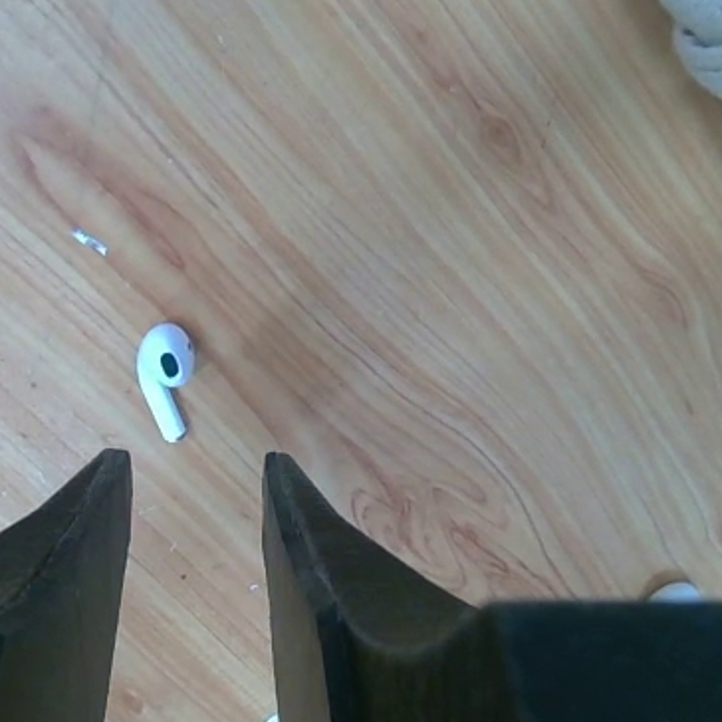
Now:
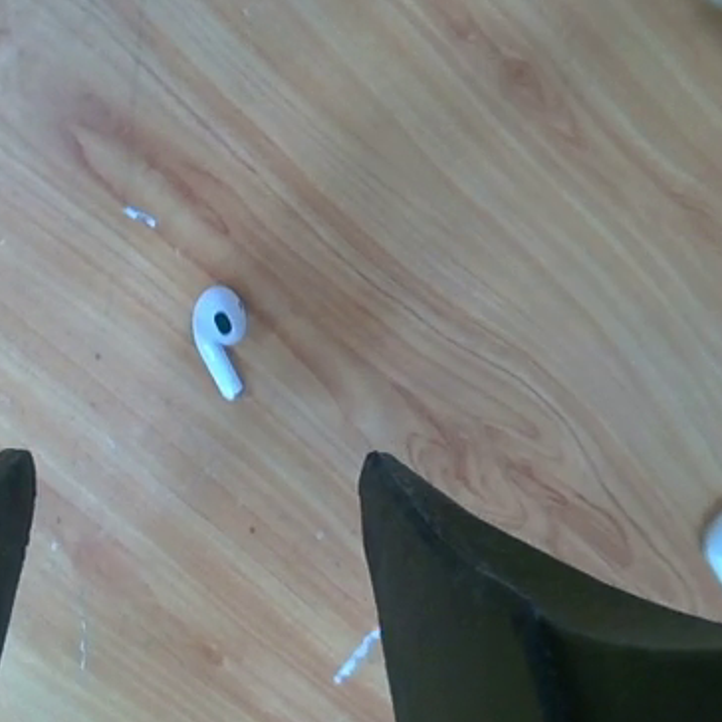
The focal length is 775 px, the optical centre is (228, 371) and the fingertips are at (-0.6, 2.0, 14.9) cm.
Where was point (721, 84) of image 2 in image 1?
[697, 164]
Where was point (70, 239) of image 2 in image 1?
[12, 259]
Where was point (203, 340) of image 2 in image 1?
[147, 379]
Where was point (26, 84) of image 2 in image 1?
out of view
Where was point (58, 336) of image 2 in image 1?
out of view
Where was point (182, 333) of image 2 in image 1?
[126, 369]
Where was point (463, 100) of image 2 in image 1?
[439, 153]
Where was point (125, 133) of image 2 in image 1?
[81, 153]
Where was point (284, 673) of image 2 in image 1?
out of view
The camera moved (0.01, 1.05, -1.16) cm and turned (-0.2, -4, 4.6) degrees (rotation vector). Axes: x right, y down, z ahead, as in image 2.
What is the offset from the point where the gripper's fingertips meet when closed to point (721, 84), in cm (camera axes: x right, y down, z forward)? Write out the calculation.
In image 1: (697, 164)
Lens distortion: small
Without the rotation = (697, 164) rotated by (0.2, 4, -4.6) degrees = (755, 111)
Disparity in x = 755 - 721 = 34 px
Pixels from centre = 755 - 228 = 527 px
Depth = (focal length * move right - pixels from centre * move ahead) / disparity = (775 * 0.01 - 527 * (-1.16)) / 34 = (7.75 - (-611.32)) / 34 = 619.07 / 34 = 18.2 cm
Right of the camera ~ 11.7 cm
Down from the camera ~ -6.9 cm
From the fingertips = (right, down, depth) - fingertips = (11.7, -6.9, 18.2) - (-0.6, 2.0, 14.9) = (12.3, -8.9, 3.3) cm
Would the fingertips close on that exact spot? no
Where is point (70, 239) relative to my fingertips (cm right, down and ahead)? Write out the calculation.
In image 1: (12, 259)
Lens distortion: small
Without the rotation = (12, 259) rotated by (0.2, 4, -4.6) degrees = (61, 273)
Disparity in y = 273 - 239 = 34 px
Pixels from centre = 273 - 371 = -98 px
Depth = (focal length * move down - pixels from centre * move ahead) / disparity = (775 * 1.05 - (-98) * (-1.16)) / 34 = (813.75 - 113.68) / 34 = 700.07 / 34 = 20.6 cm
Right of the camera = (x - centre x) * depth / focal length = (70 - 228) * 20.6 / 775 = -4.2 cm
Down from the camera = (y - centre y) * depth / focal length = (239 - 371) * 20.6 / 775 = -3.5 cm
From the fingertips = (right, down, depth) - fingertips = (-4.2, -3.5, 20.6) - (-0.6, 2.0, 14.9) = (-3.6, -5.5, 5.7) cm
Would the fingertips close on that exact spot? no
